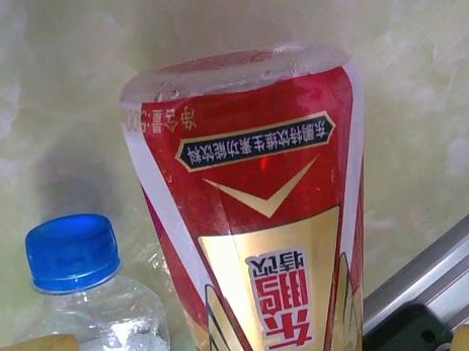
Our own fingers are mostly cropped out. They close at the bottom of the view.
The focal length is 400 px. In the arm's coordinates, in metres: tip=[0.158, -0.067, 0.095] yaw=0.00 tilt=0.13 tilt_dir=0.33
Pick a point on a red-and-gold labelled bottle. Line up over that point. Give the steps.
Red-and-gold labelled bottle: pixel (261, 245)
Going straight down, the gripper lands at: (254, 293)
Gap right in the picture ~ 0.003 m
Gap up in the picture ~ 0.016 m
Picture right, in the arm's axes = (cos(yaw), sin(yaw)) = (cos(0.00), sin(0.00)) = (1.000, 0.000)
Picture up, in the arm's axes = (-sin(yaw), cos(yaw)) = (0.000, 1.000)
Move = gap right * picture right + gap up * picture up = 0.003 * (1.000, 0.000) + 0.016 * (0.000, 1.000) = (0.003, 0.016) m
Goal = tip + move = (0.158, -0.067) + (0.003, 0.016) = (0.161, -0.051) m
Length of the move = sqrt(0.003**2 + 0.016**2) = 0.016 m
Already lined up (within 0.02 m)? 0.016 < 0.02, so yes
